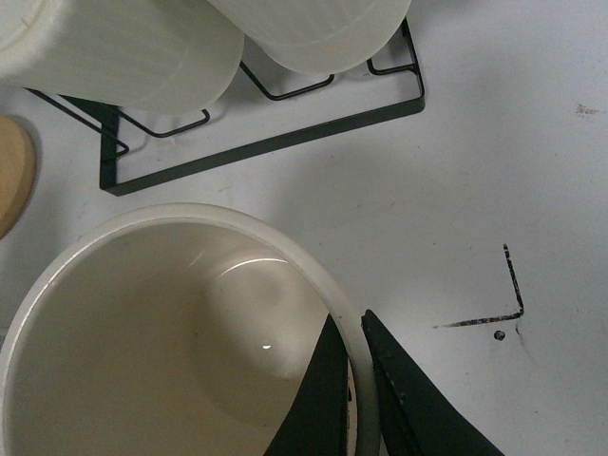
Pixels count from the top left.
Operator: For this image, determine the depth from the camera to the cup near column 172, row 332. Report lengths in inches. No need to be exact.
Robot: 6 in
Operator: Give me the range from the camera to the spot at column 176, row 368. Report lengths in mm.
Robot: 144 mm
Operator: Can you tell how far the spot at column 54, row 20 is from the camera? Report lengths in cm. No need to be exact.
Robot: 11 cm
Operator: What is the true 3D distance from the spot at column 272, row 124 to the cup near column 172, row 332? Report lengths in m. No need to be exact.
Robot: 0.15 m
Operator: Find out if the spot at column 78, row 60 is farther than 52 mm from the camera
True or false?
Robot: True
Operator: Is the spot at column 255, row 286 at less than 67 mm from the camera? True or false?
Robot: False
